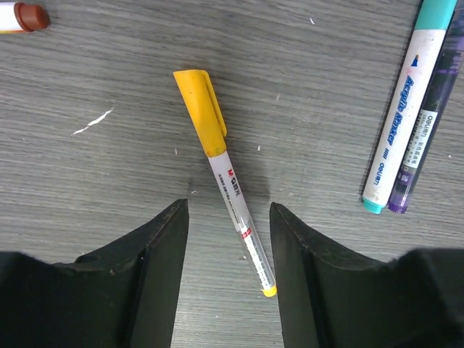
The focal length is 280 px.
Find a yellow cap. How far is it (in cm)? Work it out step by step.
Location: (193, 83)
Endpoints: (189, 70), (222, 152)
Apparent size = sqrt((222 - 189)^2 + (152 - 70)^2) = 88 px
Real size: about 4.0 cm
Depth = focal length * real size / apparent size = 280 * 4.0 / 88 = 12.7 cm
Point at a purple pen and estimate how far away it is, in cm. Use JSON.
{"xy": [452, 54], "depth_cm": 13.0}
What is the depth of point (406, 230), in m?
0.176
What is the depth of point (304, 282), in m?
0.080
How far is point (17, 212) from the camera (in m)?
0.153
